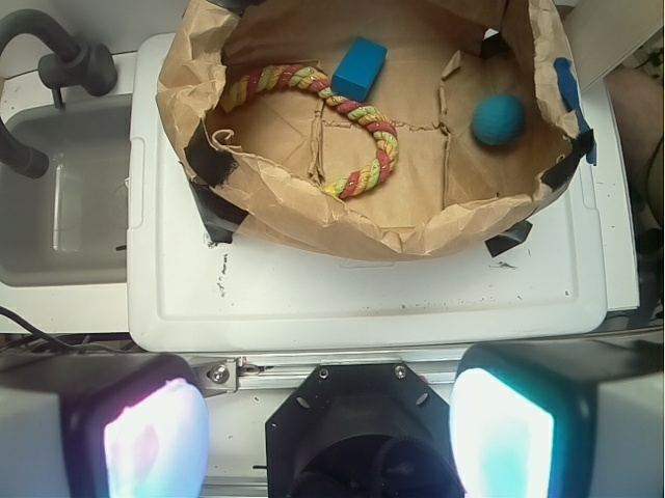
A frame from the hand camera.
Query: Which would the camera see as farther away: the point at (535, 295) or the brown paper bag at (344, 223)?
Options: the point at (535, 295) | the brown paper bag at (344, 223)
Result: the point at (535, 295)
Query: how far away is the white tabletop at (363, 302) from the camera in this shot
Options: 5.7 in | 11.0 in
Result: 11.0 in
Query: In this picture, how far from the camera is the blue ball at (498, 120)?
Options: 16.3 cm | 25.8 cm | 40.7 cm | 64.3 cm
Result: 25.8 cm
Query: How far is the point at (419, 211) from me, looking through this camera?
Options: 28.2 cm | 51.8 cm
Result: 28.2 cm
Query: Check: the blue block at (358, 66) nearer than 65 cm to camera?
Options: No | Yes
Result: Yes
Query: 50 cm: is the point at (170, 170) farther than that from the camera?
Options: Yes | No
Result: No
